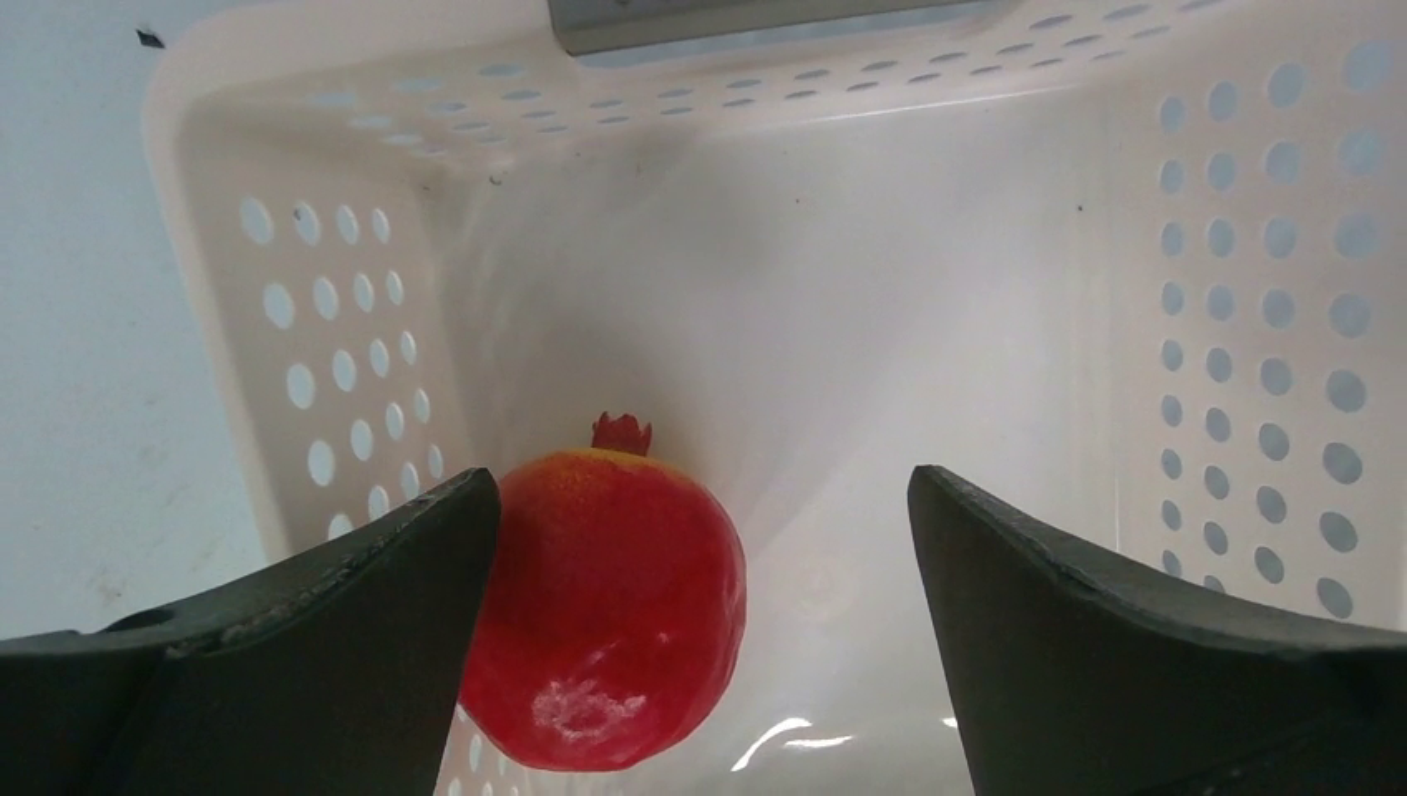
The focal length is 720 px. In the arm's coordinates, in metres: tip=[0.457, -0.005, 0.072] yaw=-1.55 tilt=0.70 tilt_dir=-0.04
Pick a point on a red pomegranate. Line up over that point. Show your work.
Red pomegranate: at (613, 614)
Where the gripper would land: (693, 430)
Offset right in the picture ≈ -0.018 m
Offset up in the picture ≈ -0.024 m
Picture right, in the arm's axes = (cos(yaw), sin(yaw)) = (cos(-1.55), sin(-1.55)) = (0.021, -1.000)
Picture up, in the arm's axes = (-sin(yaw), cos(yaw)) = (1.000, 0.021)
Move = offset right * picture right + offset up * picture up = -0.018 * (0.021, -1.000) + (-0.024) * (1.000, 0.021) = (-0.024, 0.017) m
New position = tip + move = (0.457, -0.005) + (-0.024, 0.017) = (0.433, 0.012) m
Distance to move = sqrt((-0.024)^2 + 0.017^2) = 0.029 m
Lined up already (within 0.02 m)? 0.029 >= 0.02, so no
